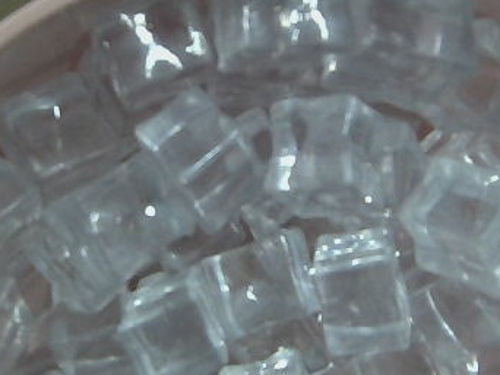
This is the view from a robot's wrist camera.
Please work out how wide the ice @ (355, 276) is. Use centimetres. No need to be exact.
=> The breadth of the ice @ (355, 276) is about 2 centimeters.
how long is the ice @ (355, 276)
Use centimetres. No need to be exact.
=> In the real world, the longest dimension of the ice @ (355, 276) is about 3 centimeters.
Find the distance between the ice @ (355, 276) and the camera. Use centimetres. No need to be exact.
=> The depth of the ice @ (355, 276) is 17 centimeters.
